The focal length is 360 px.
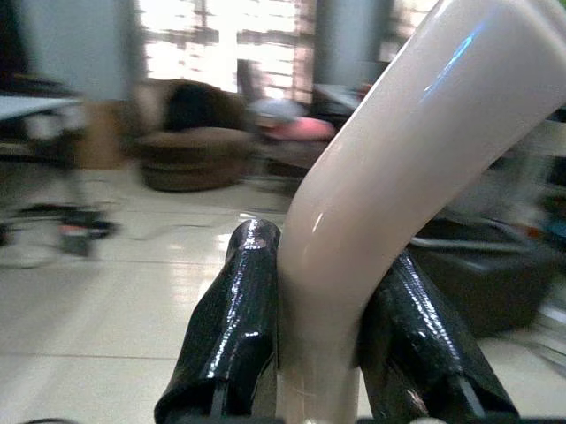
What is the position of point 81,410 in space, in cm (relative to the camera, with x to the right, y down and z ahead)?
(-49.3, 49.1, 87.0)

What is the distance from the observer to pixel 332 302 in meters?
0.07

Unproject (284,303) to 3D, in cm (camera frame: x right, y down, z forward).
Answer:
(0.0, 1.9, 7.4)

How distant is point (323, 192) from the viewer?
6.5cm

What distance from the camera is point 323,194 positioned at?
2.54 inches

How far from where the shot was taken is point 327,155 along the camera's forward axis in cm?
6.8

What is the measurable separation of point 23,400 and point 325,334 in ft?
3.72

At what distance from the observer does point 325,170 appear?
0.216ft

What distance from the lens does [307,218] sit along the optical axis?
67mm

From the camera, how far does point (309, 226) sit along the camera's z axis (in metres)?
0.07

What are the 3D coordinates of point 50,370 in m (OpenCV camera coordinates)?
(-0.617, 0.428, 0.945)

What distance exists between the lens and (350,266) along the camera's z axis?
64 millimetres

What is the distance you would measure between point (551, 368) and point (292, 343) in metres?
1.26

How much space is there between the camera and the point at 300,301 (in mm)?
71
